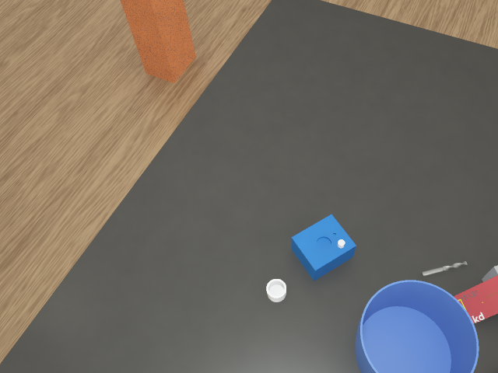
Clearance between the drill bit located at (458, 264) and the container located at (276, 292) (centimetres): 24
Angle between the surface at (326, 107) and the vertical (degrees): 90
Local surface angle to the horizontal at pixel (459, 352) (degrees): 86
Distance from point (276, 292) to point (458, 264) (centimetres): 33
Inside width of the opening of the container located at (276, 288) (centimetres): 3
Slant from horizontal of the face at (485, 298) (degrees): 44
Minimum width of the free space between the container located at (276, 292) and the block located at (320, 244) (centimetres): 5
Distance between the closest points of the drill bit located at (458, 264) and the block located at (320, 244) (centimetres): 12
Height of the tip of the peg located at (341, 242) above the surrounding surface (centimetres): 1
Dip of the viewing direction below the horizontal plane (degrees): 58
